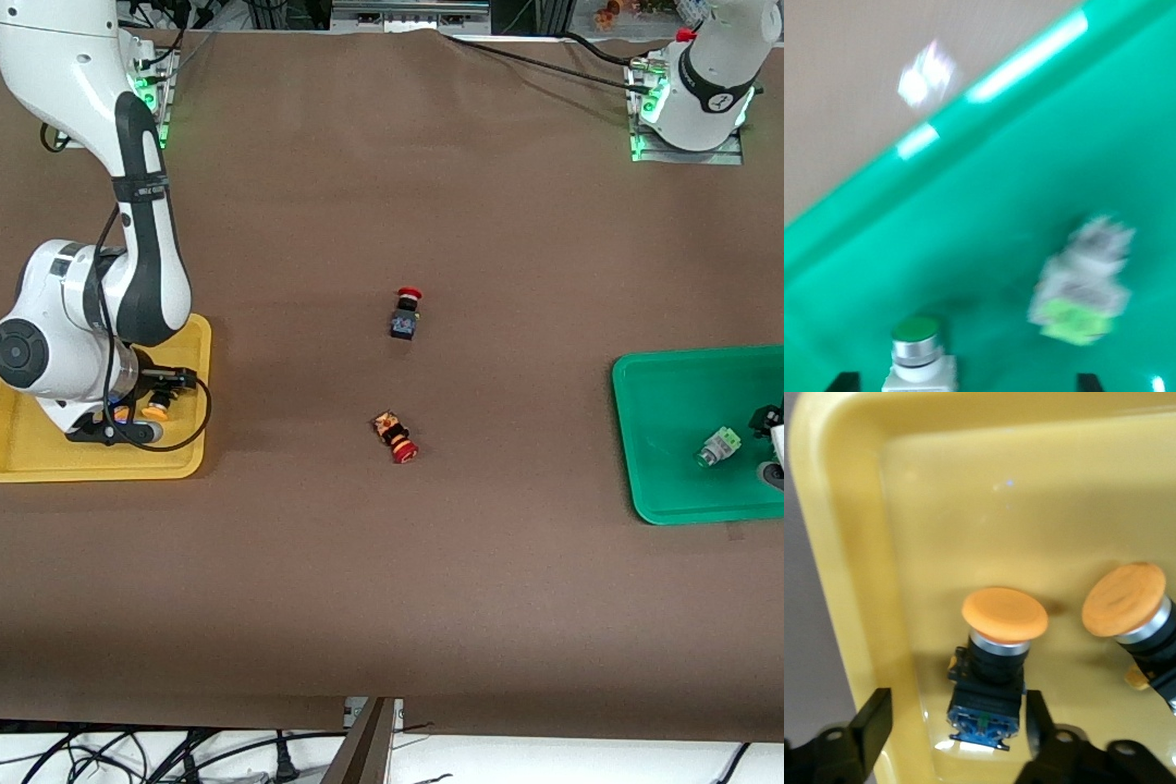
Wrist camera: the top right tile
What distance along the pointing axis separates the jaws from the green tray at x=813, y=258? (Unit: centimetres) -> For the fingertips to be even with the green tray at x=813, y=258, the arm must advance 5 centimetres.
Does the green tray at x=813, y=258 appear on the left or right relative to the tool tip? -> With the gripper as reference, the green tray at x=813, y=258 sits to the left.
